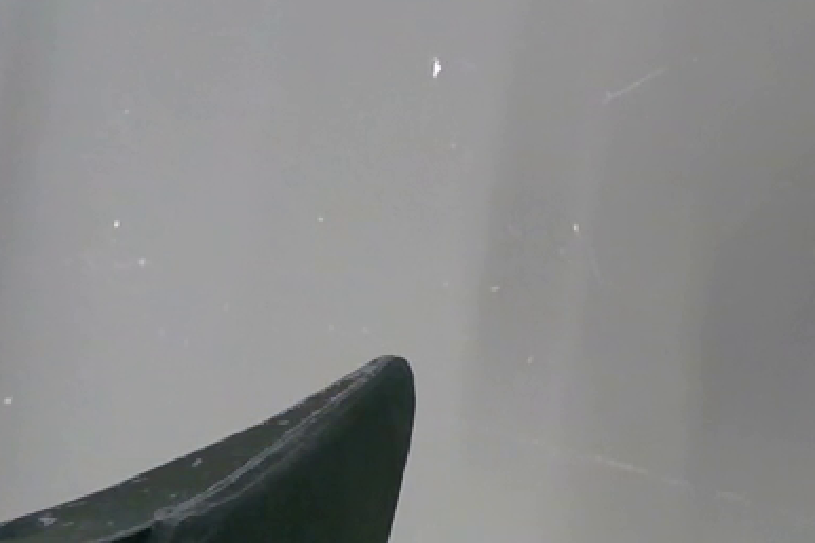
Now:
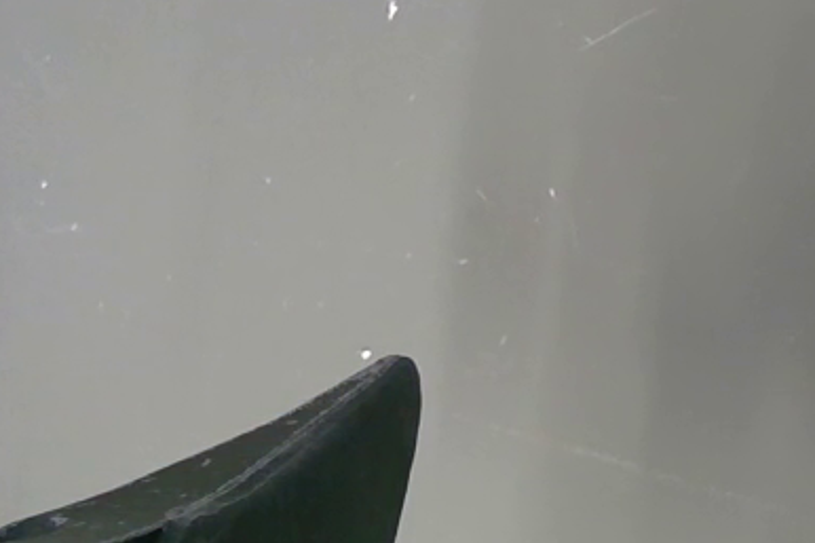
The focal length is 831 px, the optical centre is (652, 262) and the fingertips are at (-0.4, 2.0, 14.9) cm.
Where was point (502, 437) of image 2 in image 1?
[526, 449]
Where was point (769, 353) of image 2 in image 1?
[773, 369]
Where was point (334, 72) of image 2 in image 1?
[383, 124]
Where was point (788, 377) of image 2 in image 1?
[790, 389]
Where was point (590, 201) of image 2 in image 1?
[610, 234]
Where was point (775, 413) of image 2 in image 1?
[780, 422]
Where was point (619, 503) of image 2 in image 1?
[637, 509]
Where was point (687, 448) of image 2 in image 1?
[700, 457]
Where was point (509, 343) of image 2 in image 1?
[536, 361]
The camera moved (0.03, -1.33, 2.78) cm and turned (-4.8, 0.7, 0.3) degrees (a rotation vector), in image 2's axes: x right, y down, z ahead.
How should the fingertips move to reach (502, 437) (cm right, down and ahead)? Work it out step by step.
In image 1: (526, 449)
Lens distortion: small
With the camera's turn undone = (526, 449) rotated by (4.8, -0.7, -0.3) degrees = (518, 378)
Shift in y = 378 - 437 = -59 px
Pixels from centre = 378 - 262 = 116 px
Depth = (focal length × move down - pixels from centre × move ahead) / shift = (831 × (-1.33) - 116 × 2.78) / (-59) = (-1105.23 - 322.48) / (-59) = -1427.71 / (-59) = 24.2 cm
Right of the camera = (x - centre x) × depth / focal length = (502 - 652) × 24.2 / 831 = -4.4 cm
Down from the camera = (y - centre y) × depth / focal length = (437 - 262) × 24.2 / 831 = 5.1 cm
Offset = (right, down, depth) - fingertips = (-4.4, 5.1, 24.2) - (-0.4, 2.0, 14.9) = (-4.0, 3.1, 9.3) cm
Between the fingers? no
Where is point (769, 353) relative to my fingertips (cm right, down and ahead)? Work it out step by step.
In image 1: (773, 369)
Lens distortion: small
With the camera's turn undone = (773, 369) rotated by (4.8, -0.7, -0.3) degrees = (762, 298)
Shift in y = 298 - 353 = -55 px
Pixels from centre = 298 - 262 = 36 px
Depth = (focal length × move down - pixels from centre × move ahead) / shift = (831 × (-1.33) - 36 × 2.78) / (-55) = (-1105.23 - 100.08) / (-55) = -1205.31 / (-55) = 21.9 cm
Right of the camera = (x - centre x) × depth / focal length = (769 - 652) × 21.9 / 831 = 3.1 cm
Down from the camera = (y - centre y) × depth / focal length = (353 - 262) × 21.9 / 831 = 2.4 cm
Offset = (right, down, depth) - fingertips = (3.1, 2.4, 21.9) - (-0.4, 2.0, 14.9) = (3.5, 0.4, 7.0) cm
Between the fingers? no
